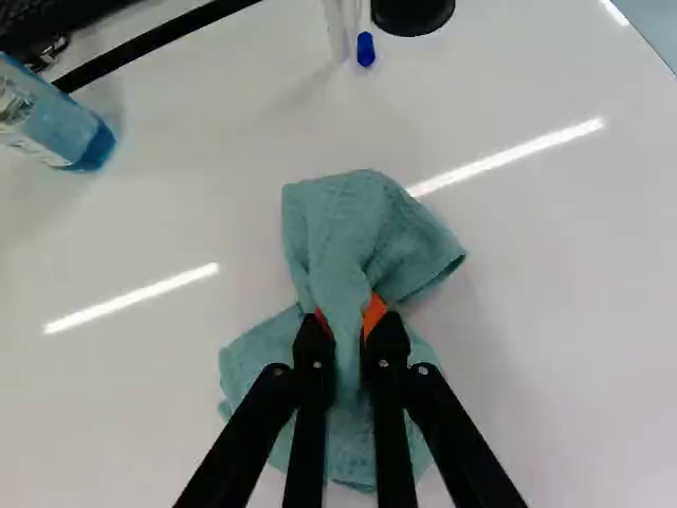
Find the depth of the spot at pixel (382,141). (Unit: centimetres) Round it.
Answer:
About 24 cm.
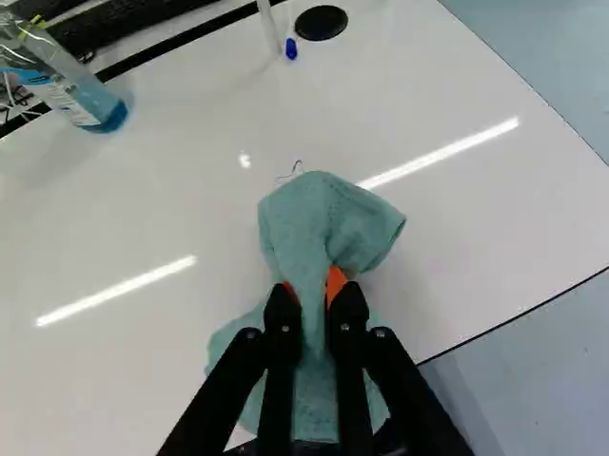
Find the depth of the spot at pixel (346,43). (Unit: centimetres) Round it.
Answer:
About 36 cm.
